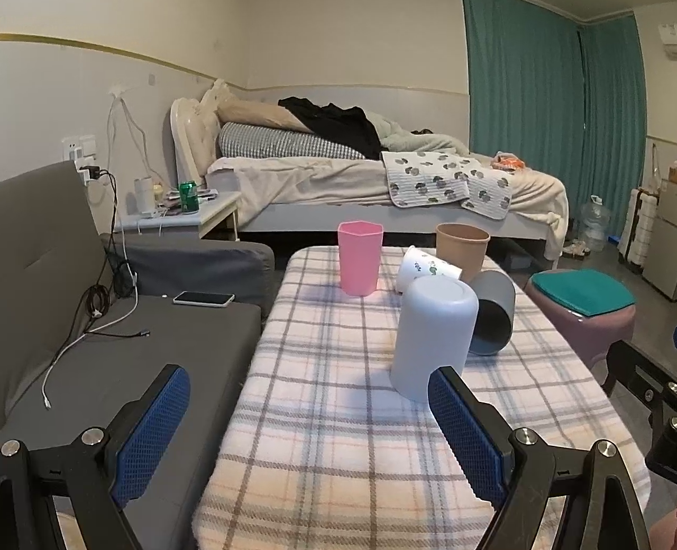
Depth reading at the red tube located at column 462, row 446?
I can't spot any red tube.
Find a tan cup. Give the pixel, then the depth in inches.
column 461, row 246, 17.7 inches
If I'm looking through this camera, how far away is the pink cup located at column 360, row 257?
17.5 inches
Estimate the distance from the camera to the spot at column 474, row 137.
111.1 inches
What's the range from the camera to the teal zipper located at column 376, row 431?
No teal zipper in view, so I can't say.
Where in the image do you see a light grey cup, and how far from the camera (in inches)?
column 434, row 336, 10.0 inches
